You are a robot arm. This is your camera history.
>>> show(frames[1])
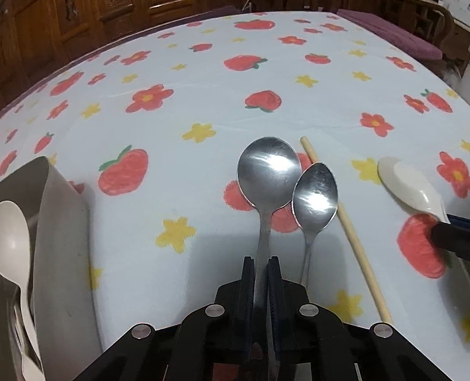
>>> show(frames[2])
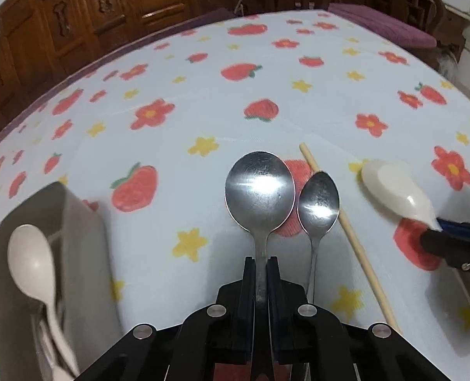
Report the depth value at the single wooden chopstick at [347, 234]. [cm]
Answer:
The single wooden chopstick at [347, 234] sits about 14.8 cm away.
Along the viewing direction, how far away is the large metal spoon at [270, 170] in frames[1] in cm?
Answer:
Around 14.7 cm.
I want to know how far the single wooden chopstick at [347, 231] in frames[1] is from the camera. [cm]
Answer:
Its depth is about 13.6 cm.
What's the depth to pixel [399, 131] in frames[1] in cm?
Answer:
Depth: 18.7 cm.
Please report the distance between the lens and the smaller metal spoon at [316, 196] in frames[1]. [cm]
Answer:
It's roughly 13.6 cm from the lens.
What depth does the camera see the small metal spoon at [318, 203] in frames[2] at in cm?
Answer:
Roughly 15.0 cm.
